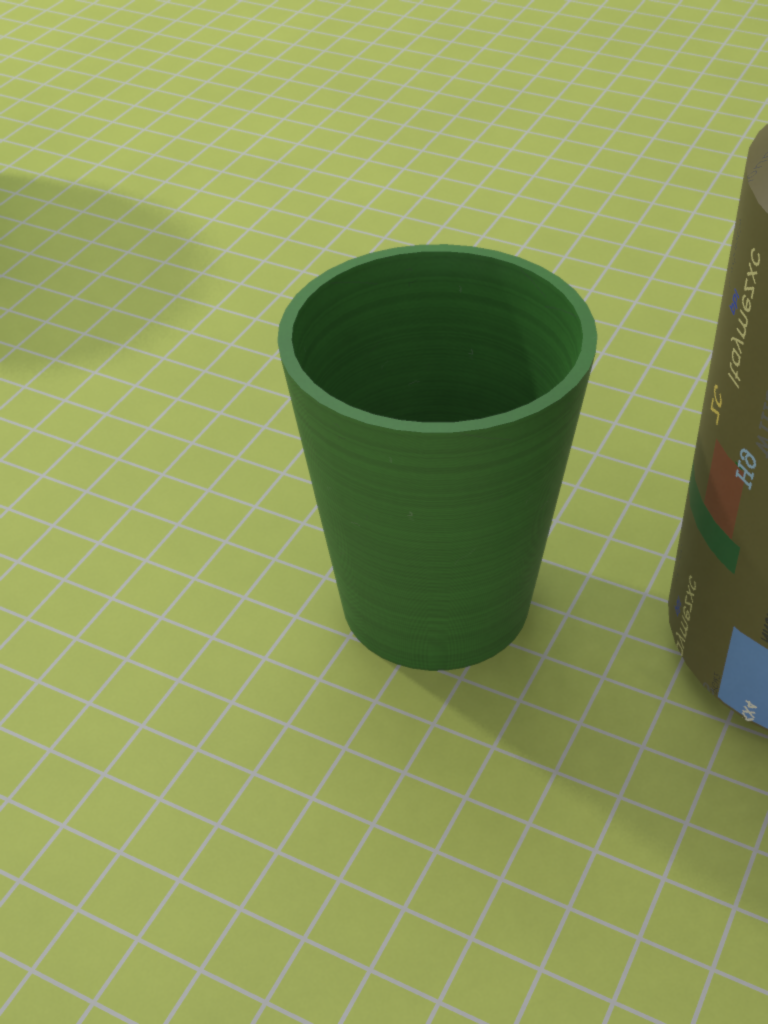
closest between the surface at <98, 62> and the cup seen at <445, 489>: The cup seen at <445, 489>
closest between the surface at <535, 84> and the surface at <722, 593>: The surface at <722, 593>
closest between the surface at <271, 250> and the surface at <175, 960>: The surface at <175, 960>
Distance (the surface at <175, 960>, the cup seen at <445, 489>): 10.9 cm
range to the surface at <391, 543>: 28.9 cm
